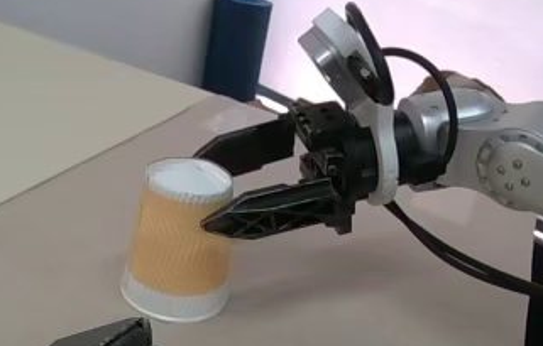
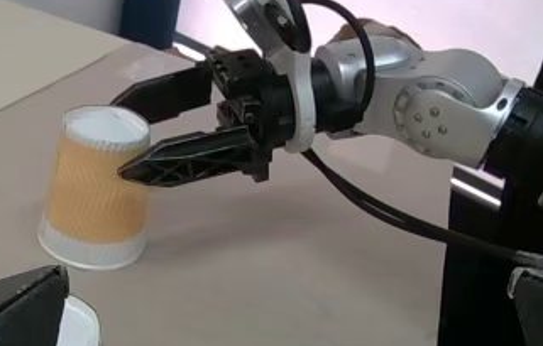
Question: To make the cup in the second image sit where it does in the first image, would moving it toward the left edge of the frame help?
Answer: no

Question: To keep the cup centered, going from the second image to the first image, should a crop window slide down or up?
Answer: down

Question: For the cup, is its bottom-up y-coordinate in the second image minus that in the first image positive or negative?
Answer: positive

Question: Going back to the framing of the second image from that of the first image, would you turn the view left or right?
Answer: right

